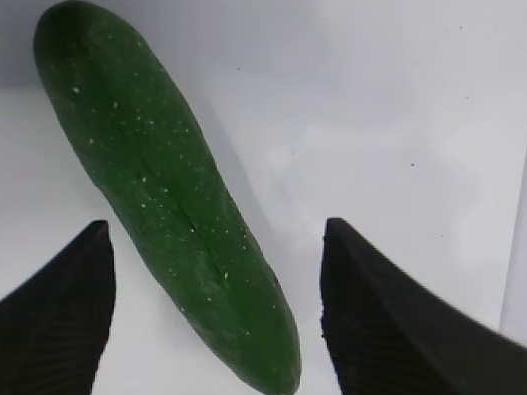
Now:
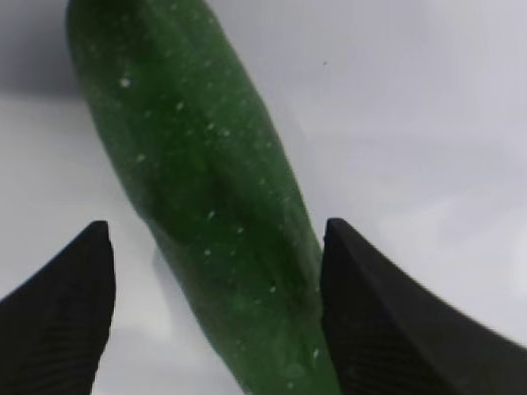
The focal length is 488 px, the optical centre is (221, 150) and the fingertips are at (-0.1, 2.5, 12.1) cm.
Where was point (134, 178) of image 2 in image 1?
[88, 155]
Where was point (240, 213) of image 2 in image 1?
[164, 178]
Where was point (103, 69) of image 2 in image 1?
[60, 80]
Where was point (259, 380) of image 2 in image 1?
[187, 298]
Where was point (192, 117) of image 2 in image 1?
[124, 111]
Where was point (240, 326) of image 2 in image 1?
[170, 258]
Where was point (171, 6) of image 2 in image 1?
[107, 36]
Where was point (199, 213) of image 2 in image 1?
[135, 179]
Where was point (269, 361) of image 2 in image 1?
[193, 282]
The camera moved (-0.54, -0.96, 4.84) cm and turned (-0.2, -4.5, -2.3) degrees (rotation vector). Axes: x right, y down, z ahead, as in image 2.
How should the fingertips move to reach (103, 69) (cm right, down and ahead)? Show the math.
Match in image 1: (60, 80)
Lens distortion: small
Without the rotation = (60, 80) rotated by (0.2, 4.5, 2.3) degrees = (104, 74)
Shift in y = 74 - 69 = 5 px, too small to triangulate
Estimated depth ≈ 11.3 cm
Right of the camera = (x - centre x) * depth / focal length = (103 - 221) * 11.3 / 488 = -2.7 cm
Down from the camera = (y - centre y) * depth / focal length = (69 - 150) * 11.3 / 488 = -1.9 cm
Offset = (right, down, depth) - fingertips = (-2.7, -1.9, 11.3) - (-0.1, 2.5, 12.1) = (-2.6, -4.4, -0.8) cm
Between the fingers? no
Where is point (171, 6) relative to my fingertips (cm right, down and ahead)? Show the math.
Match in image 1: (107, 36)
Lens distortion: too large to triangulate
Estimated depth ≈ 11.5 cm
Right of the camera = (x - centre x) * depth / focal length = (171 - 221) * 11.5 / 488 = -1.2 cm
Down from the camera = (y - centre y) * depth / focal length = (6 - 150) * 11.5 / 488 = -3.4 cm
Offset = (right, down, depth) - fingertips = (-1.2, -3.4, 11.5) - (-0.1, 2.5, 12.1) = (-1.1, -5.9, -0.6) cm
Between the fingers? no
